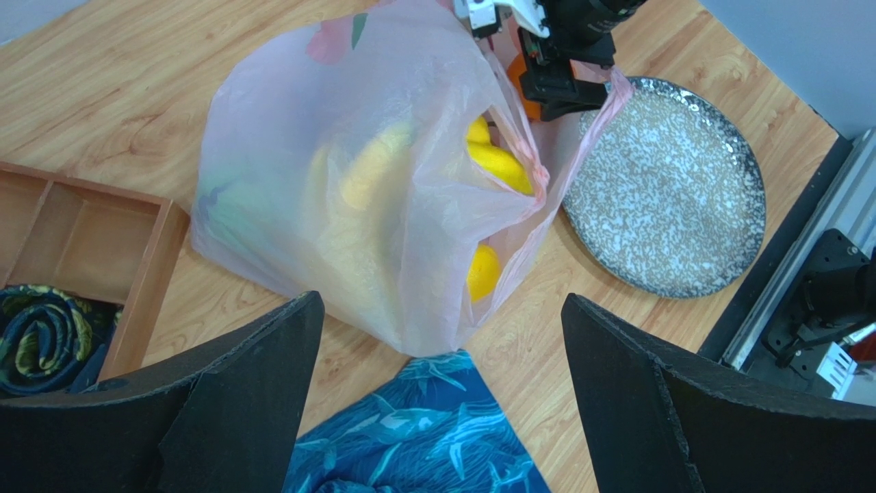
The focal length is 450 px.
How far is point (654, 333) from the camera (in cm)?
48.0
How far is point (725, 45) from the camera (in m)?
0.611
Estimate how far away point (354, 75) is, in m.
0.328
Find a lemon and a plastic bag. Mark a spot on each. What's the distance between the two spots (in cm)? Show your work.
Lemon: pixel (484, 271), depth ≈ 39.2 cm
Plastic bag: pixel (348, 207), depth ≈ 32.2 cm
Offset across the image ≈ 11.6 cm
Depth offset = 39.2 − 32.2 = 7.0 cm
Straight-line distance = √(offset across the image² + depth offset²) = √(11.6² + 7.0²) = 13.5 cm
